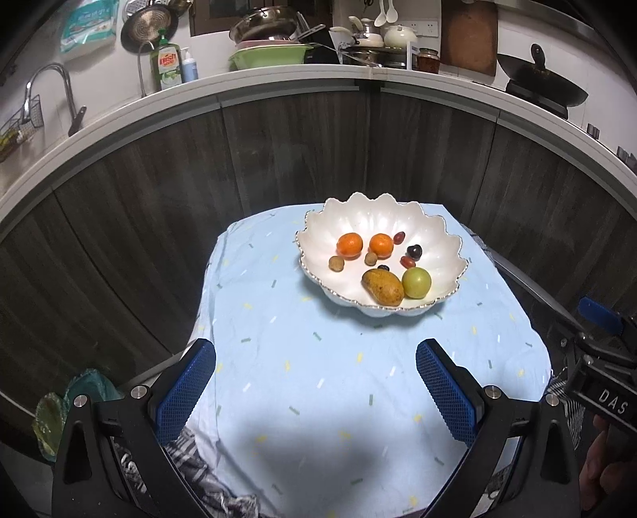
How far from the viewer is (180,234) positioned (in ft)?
1.670

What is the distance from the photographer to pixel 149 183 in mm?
393

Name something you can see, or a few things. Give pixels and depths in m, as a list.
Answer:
- green plum (416, 282): 0.342 m
- yellow-brown mango (383, 287): 0.343 m

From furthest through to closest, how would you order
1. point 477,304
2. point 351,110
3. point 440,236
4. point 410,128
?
point 351,110 > point 410,128 > point 440,236 > point 477,304

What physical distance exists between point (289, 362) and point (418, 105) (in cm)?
64.6

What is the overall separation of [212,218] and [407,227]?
0.440 metres

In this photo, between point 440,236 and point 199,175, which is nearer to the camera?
point 440,236

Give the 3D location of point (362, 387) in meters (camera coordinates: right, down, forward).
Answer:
(0.059, 0.147, 0.281)

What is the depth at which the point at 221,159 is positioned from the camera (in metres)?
0.470

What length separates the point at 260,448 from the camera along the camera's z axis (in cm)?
22.6

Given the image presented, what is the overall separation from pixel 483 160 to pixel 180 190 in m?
0.685

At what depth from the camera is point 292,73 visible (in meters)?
0.410

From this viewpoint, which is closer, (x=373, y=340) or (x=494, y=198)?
(x=373, y=340)

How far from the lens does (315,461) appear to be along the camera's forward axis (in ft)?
0.708

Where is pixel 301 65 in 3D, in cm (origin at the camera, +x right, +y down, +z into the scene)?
(-3.1, -45.9, 40.6)

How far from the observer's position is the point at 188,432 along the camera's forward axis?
217 millimetres

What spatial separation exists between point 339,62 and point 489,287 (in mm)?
1133

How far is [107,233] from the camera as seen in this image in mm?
380
